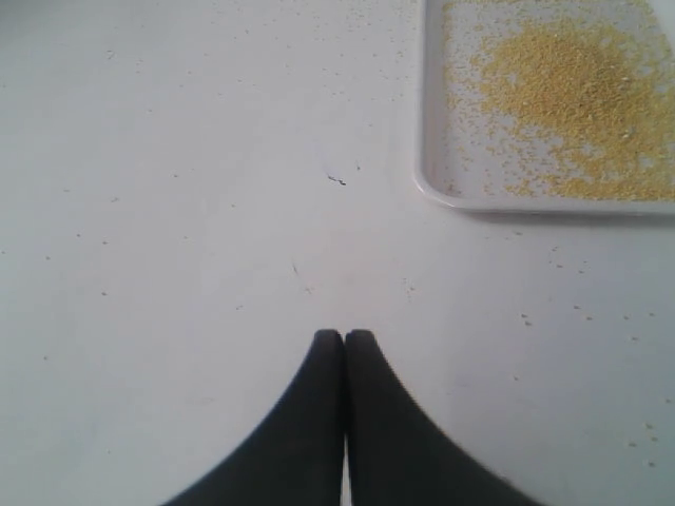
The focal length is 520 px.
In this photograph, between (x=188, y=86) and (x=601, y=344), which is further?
(x=188, y=86)

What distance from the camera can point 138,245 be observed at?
303 millimetres

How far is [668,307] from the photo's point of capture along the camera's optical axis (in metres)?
0.25

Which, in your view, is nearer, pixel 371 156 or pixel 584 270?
pixel 584 270

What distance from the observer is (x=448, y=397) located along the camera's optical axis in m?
0.23

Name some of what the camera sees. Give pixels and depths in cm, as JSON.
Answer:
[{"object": "tray", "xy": [432, 187], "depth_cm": 30.6}]

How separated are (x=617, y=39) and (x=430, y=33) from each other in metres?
0.14

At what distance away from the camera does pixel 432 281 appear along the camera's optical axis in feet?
0.88

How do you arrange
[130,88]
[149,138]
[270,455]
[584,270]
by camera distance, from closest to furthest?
[270,455] < [584,270] < [149,138] < [130,88]

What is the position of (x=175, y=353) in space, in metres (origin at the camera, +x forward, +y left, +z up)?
(0.254, 0.078, -0.061)

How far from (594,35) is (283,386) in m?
0.34

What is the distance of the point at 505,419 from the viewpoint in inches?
8.67

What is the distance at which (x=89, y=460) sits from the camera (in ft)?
0.74

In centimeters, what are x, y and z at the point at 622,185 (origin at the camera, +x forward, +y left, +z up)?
(29.5, -16.1, 2.5)

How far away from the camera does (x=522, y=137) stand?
0.33 metres

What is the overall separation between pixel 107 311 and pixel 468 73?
0.28 metres

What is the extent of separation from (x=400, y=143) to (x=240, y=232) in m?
0.12

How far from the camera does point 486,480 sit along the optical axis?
0.06m
